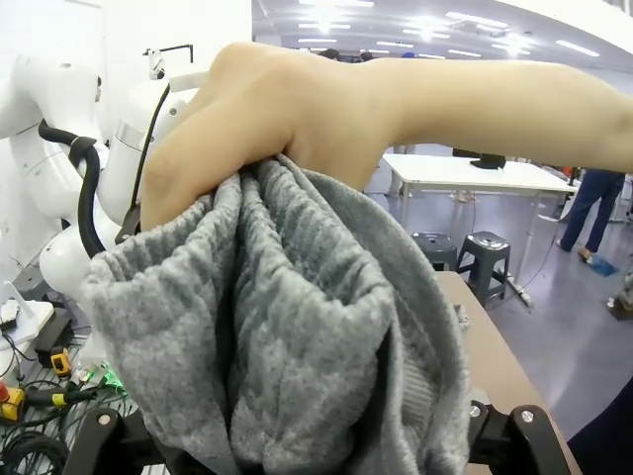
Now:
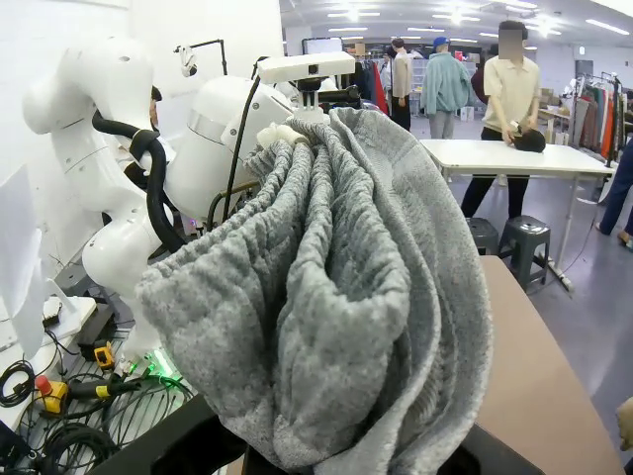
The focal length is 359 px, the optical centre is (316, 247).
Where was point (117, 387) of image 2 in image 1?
[73, 395]
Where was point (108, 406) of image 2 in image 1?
[64, 414]
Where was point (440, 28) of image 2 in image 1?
[409, 43]
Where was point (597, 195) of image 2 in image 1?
[559, 212]
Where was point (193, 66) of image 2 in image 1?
[161, 70]
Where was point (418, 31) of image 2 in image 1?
[387, 45]
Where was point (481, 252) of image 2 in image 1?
[437, 267]
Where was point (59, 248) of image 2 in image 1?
[19, 249]
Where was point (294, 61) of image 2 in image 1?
moved
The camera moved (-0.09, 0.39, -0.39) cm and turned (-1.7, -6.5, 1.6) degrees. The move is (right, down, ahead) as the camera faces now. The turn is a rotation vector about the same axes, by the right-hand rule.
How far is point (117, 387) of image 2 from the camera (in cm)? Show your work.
Match in image 1: (73, 395)
Lens distortion: too large to triangulate
Depth by eye: about 66.1 cm
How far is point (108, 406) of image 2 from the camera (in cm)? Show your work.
Match in image 1: (64, 414)
Lens distortion: too large to triangulate
Depth by eye: about 66.4 cm
